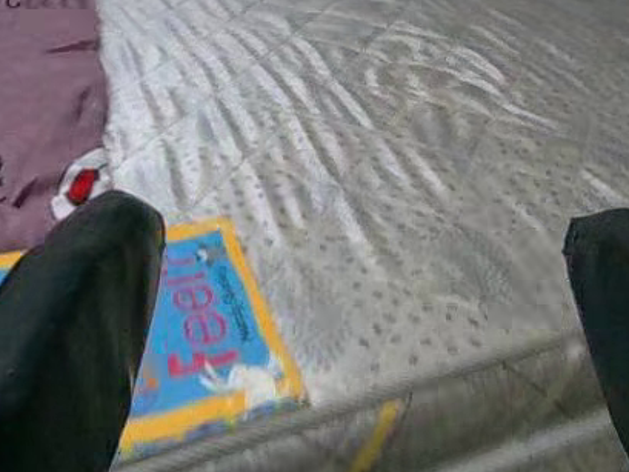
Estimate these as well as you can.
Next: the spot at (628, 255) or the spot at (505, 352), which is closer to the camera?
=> Looking at the spot at (628, 255) and the spot at (505, 352), what sits nearer the lens is the spot at (628, 255).
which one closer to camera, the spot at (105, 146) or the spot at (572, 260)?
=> Of the spot at (105, 146) and the spot at (572, 260), nearest the camera position is the spot at (572, 260).
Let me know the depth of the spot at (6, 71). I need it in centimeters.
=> The estimated depth of the spot at (6, 71) from the camera is 64.1 cm.
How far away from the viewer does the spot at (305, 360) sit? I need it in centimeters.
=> Looking through the camera, the spot at (305, 360) is about 40.1 cm away.
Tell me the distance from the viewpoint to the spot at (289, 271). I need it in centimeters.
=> The z-distance from the camera to the spot at (289, 271) is 46.2 cm.
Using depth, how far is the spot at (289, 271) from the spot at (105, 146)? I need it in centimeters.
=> The segment joining the spot at (289, 271) and the spot at (105, 146) has a length of 23.3 cm.
